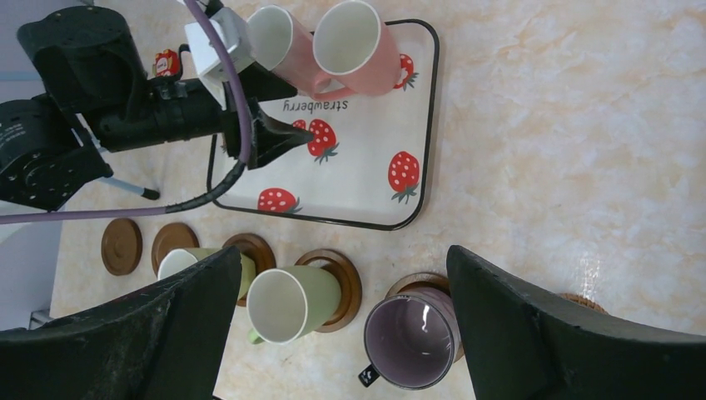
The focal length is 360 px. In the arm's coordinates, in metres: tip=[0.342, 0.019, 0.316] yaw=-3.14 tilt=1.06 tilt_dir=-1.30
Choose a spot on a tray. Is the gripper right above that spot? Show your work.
Tray: pixel (349, 179)
Going straight down, the gripper lands at: (456, 250)
Offset right in the image ≈ -0.137 m
Offset up in the image ≈ 0.094 m
Image right, in the arm's axes = (cos(yaw), sin(yaw)) = (cos(-3.14), sin(-3.14)) = (-1.000, -0.002)
Image up, in the arm's axes = (-sin(yaw), cos(yaw)) = (0.002, -1.000)
Move = offset right · image right + offset up · image up = -0.137 · (-1.000, -0.002) + 0.094 · (0.002, -1.000) = (0.137, -0.094) m
Target = tip + move = (0.342, 0.019) + (0.137, -0.094) = (0.479, -0.075) m
Length of the move = √(0.137² + (-0.094)²) = 0.166 m
Lined up (within 0.02 m)? 0.166 ≥ 0.02, so no
